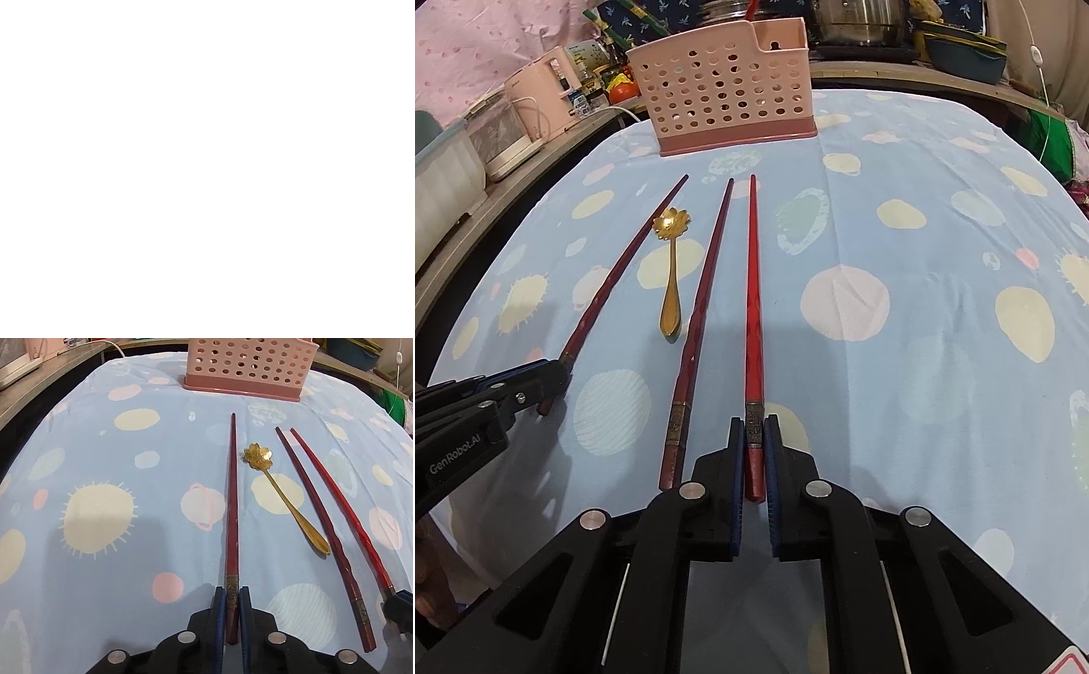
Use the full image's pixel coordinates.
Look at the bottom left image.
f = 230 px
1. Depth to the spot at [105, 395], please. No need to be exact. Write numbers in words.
twenty-nine centimetres
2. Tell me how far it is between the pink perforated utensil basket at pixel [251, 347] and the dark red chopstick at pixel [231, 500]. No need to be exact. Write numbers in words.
twenty-three centimetres
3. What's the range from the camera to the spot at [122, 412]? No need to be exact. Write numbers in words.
twenty-five centimetres
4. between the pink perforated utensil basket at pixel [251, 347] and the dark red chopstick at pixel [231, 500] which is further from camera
the pink perforated utensil basket
